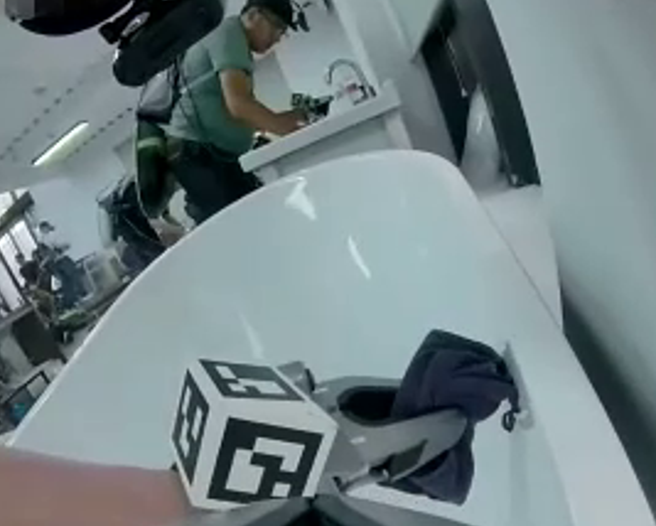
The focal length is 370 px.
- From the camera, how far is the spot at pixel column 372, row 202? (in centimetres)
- Approx. 73.7 cm
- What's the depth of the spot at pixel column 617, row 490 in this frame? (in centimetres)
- Approx. 10.6 cm
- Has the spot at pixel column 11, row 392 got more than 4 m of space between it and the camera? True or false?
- False
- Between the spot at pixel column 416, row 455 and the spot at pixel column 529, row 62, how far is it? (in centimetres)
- Approx. 27.7 cm
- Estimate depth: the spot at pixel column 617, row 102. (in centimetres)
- Approx. 14.6 cm
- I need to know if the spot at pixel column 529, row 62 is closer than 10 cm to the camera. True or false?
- False
